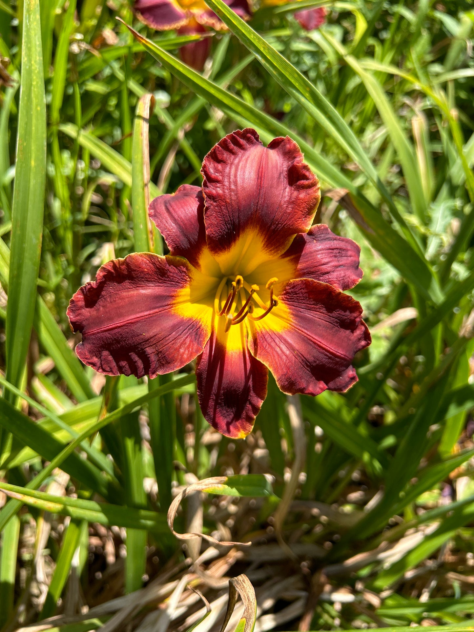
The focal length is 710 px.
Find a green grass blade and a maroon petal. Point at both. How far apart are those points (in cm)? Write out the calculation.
Green grass blade: at (316, 163), depth ≈ 34.1 cm
Maroon petal: at (255, 198), depth ≈ 29.3 cm
Offset across the image ≈ 4.0 cm
Depth offset = 34.1 − 29.3 = 4.8 cm
Distance = √(offset across the image² + depth offset²) = √(4.0² + 4.8²) = 6.2 cm
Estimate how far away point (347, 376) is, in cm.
29.6
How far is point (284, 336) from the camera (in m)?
0.300
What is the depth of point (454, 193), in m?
0.439
